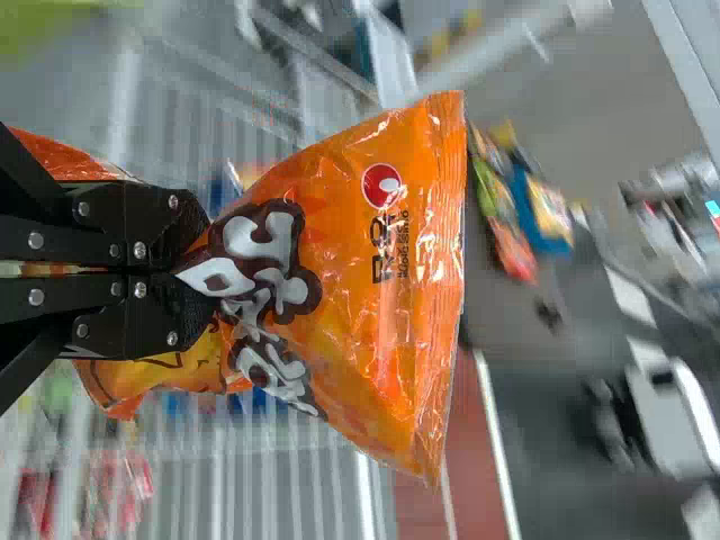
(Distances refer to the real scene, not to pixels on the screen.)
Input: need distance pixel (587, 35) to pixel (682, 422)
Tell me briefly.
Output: Just about 2.96 meters.
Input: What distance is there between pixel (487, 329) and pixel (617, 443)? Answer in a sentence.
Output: I'd say 3.13 meters.
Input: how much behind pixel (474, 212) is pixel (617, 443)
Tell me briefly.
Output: By about 2.19 meters.
